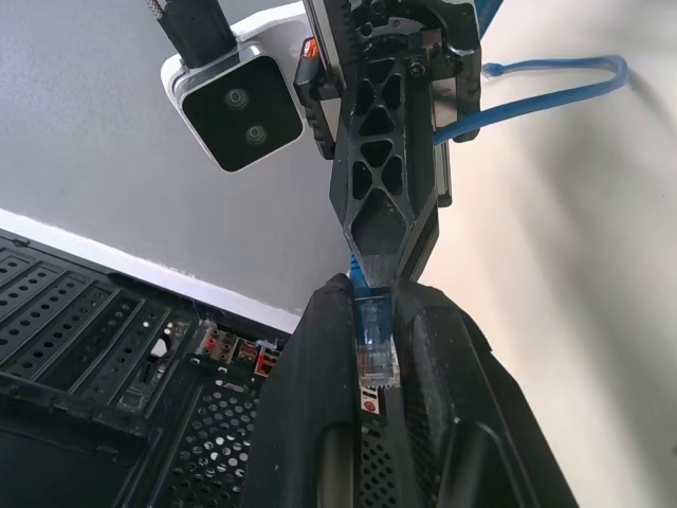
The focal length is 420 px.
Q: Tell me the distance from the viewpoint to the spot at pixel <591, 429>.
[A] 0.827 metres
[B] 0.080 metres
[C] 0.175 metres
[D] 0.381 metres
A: [C] 0.175 metres
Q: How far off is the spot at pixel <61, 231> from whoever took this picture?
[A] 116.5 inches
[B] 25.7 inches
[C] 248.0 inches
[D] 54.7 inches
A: [B] 25.7 inches
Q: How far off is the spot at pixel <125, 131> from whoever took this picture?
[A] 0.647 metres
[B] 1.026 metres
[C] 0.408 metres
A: [A] 0.647 metres
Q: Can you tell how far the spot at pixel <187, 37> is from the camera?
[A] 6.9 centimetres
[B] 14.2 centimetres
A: [B] 14.2 centimetres
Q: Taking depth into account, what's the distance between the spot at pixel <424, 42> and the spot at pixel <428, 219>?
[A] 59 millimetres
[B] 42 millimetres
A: [A] 59 millimetres
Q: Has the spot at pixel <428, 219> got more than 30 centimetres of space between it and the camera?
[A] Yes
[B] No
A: [B] No
